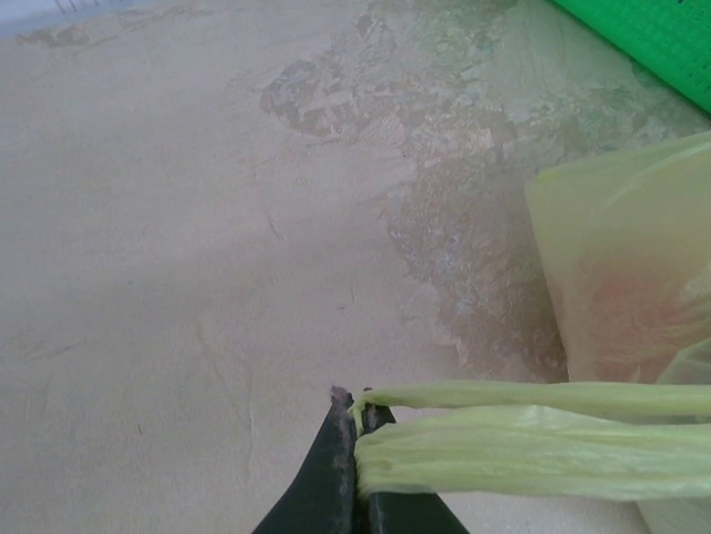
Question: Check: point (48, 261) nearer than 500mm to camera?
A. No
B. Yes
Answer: B.

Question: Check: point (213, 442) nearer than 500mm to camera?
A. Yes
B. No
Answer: A.

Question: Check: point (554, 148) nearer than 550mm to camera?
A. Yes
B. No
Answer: A.

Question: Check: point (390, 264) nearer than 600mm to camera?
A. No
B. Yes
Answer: B.

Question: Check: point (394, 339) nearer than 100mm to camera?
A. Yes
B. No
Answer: B.

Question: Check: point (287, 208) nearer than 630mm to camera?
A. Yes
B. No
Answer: A.

